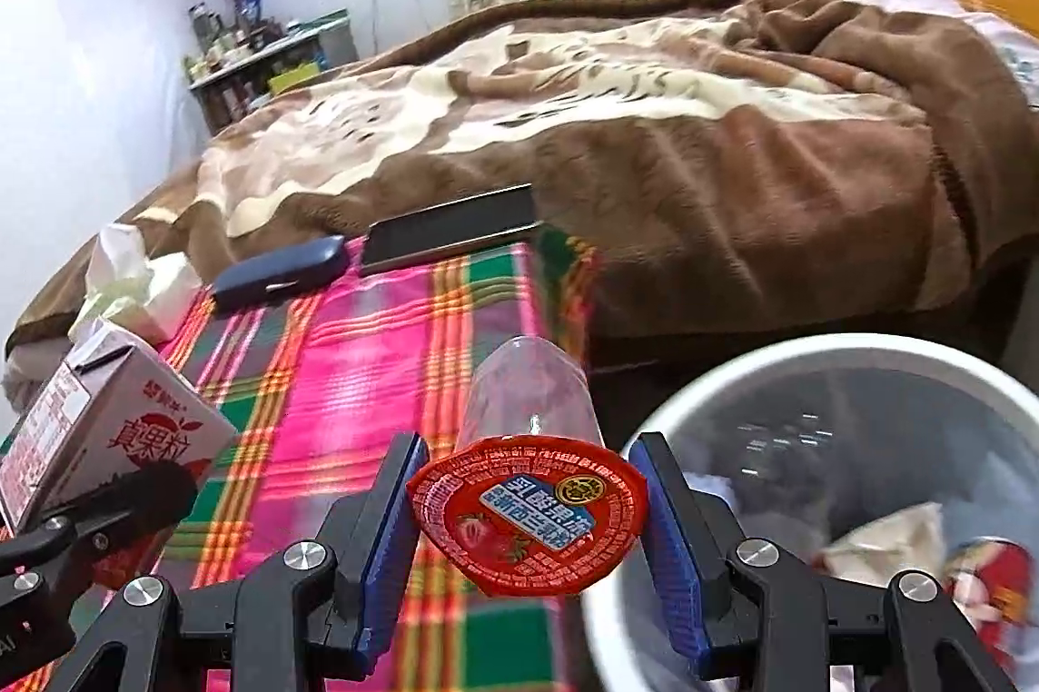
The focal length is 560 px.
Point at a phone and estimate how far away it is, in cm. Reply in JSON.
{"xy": [498, 217], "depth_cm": 45.9}
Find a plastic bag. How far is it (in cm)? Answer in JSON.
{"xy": [144, 295], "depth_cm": 44.6}
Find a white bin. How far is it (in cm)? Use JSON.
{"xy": [926, 422], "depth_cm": 23.9}
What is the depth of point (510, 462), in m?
0.091
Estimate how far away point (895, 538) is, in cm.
22.8
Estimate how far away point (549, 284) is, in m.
0.434
